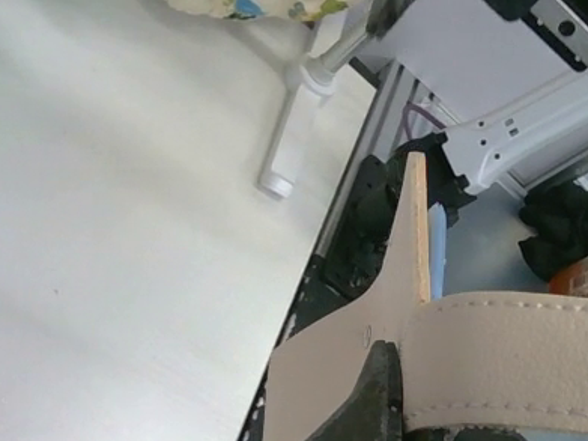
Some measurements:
What's the z-distance of the point at (433,434) from the camera?
=> approximately 89 millimetres
Depth reading at the point at (494,115)?
=> approximately 588 millimetres
Depth reading at the point at (481,185)?
=> approximately 595 millimetres
Compute the depth of the point at (250,340) in camera coordinates.
=> approximately 580 millimetres
Let me know the depth of the point at (582,170).
=> approximately 917 millimetres
Of the point at (152,175) and the point at (166,21), is the latter farther from the camera? (Y/N)
=> Y
